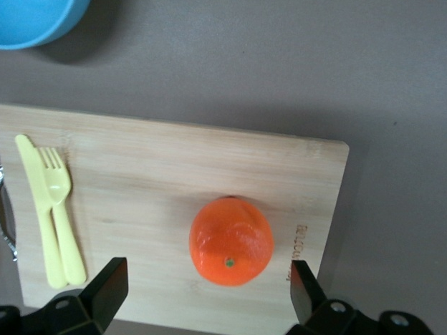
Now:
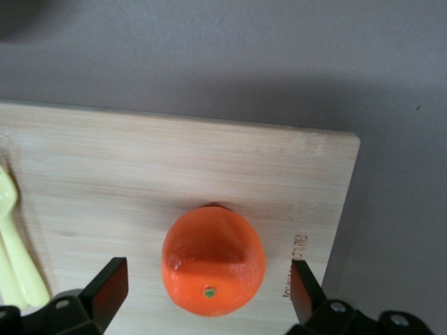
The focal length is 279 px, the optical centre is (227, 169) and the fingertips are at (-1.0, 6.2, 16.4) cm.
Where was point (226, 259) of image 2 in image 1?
[243, 236]
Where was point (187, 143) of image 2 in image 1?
[212, 146]
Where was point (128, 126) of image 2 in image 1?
[166, 132]
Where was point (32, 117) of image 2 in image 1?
[91, 123]
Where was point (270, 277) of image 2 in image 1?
[275, 262]
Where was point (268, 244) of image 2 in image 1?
[274, 232]
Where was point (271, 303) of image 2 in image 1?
[276, 286]
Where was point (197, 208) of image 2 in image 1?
[218, 199]
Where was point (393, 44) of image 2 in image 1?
[374, 74]
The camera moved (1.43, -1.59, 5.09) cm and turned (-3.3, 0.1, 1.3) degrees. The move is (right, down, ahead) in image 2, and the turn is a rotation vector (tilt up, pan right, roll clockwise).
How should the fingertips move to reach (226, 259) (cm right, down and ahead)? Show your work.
Same point in image 1: (243, 236)
Lens distortion: small
Without the rotation = (243, 236) rotated by (3.3, -0.1, -1.3) degrees = (244, 219)
Parallax in y = 219 - 259 = -40 px
Pixels from centre = 219 - 169 = 50 px
Depth = (focal length × move down - pixels from centre × move ahead) / parallax = (279 × (-1.59) - 50 × 5.09) / (-40) = (-443.61 - 254.5) / (-40) = -698.11 / (-40) = 17.5 cm
Right of the camera = (x - centre x) × depth / focal length = (226 - 227) × 17.5 / 279 = -0.1 cm
Down from the camera = (y - centre y) × depth / focal length = (259 - 169) × 17.5 / 279 = 5.6 cm
From the fingertips = (right, down, depth) - fingertips = (-0.1, 5.6, 17.5) - (-1.0, 6.2, 16.4) = (0.9, -0.6, 1.1) cm
If I closed now, would that point be between the fingertips? maybe
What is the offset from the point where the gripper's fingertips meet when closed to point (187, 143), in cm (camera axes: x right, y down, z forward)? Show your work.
Same point in image 1: (212, 146)
Lens distortion: small
Without the rotation = (212, 146) rotated by (3.3, -0.1, -1.3) degrees = (211, 130)
Parallax in x = 211 - 187 = 24 px
Pixels from centre = 211 - 227 = -16 px
Depth = (focal length × move right - pixels from centre × move ahead) / parallax = (279 × 1.43 - (-16) × 5.09) / 24 = (398.97 - (-81.44)) / 24 = 480.41 / 24 = 20.0 cm
Right of the camera = (x - centre x) × depth / focal length = (187 - 227) × 20.0 / 279 = -2.9 cm
Down from the camera = (y - centre y) × depth / focal length = (143 - 169) × 20.0 / 279 = -1.9 cm
From the fingertips = (right, down, depth) - fingertips = (-2.9, -1.9, 20.0) - (-1.0, 6.2, 16.4) = (-1.9, -8.1, 3.6) cm
If I closed now, would that point be between the fingertips? no
